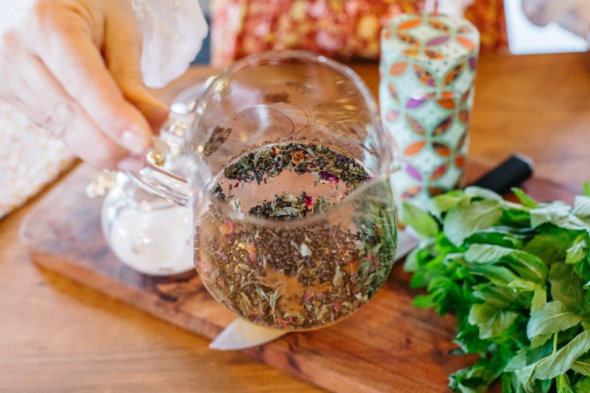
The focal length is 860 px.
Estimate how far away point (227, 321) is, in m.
0.596
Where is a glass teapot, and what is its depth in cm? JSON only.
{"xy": [283, 190], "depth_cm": 47.7}
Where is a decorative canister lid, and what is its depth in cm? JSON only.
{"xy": [429, 53], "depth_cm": 60.4}
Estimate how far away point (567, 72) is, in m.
0.778
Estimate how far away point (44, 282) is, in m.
0.644
